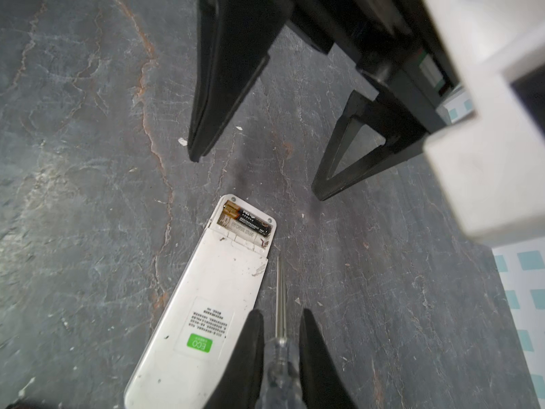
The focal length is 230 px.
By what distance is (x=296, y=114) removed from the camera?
0.28m

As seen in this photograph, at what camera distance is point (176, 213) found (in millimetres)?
183

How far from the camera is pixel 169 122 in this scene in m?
0.20

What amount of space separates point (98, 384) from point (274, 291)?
4.78 inches

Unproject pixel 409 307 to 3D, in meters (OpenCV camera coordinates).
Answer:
(0.163, 0.114, 0.269)

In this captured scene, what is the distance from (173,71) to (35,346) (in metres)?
0.21

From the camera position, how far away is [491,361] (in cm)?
30.9

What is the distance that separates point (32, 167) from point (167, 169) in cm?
7.8

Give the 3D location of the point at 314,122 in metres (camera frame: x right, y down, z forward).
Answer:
(0.055, -0.100, 0.294)

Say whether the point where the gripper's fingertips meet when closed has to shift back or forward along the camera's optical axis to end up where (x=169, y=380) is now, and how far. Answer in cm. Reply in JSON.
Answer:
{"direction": "forward", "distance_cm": 4.2}

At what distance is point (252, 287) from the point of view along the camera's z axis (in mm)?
177

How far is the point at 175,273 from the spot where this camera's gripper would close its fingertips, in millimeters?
104

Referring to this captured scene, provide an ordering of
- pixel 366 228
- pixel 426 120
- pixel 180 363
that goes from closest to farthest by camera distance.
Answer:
pixel 426 120
pixel 180 363
pixel 366 228

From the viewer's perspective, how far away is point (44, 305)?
0.447ft

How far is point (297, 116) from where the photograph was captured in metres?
0.28

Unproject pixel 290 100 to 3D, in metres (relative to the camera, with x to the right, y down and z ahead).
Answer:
(0.023, -0.125, 0.286)

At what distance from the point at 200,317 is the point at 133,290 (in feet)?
0.16

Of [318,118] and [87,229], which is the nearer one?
[87,229]

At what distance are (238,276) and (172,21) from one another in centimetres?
25.2

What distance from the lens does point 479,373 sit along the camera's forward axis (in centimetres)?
29.1

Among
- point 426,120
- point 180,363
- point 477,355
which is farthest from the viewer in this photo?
point 477,355

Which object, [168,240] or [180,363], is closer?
[180,363]

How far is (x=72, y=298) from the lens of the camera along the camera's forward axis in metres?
0.14

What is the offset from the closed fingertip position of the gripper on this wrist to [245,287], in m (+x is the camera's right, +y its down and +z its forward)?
(-0.022, 0.011, 0.078)

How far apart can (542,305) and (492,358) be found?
0.550 ft

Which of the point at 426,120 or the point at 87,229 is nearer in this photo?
the point at 426,120

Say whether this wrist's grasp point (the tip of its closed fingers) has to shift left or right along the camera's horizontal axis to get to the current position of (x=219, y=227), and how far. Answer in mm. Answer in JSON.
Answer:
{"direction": "left", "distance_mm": 44}
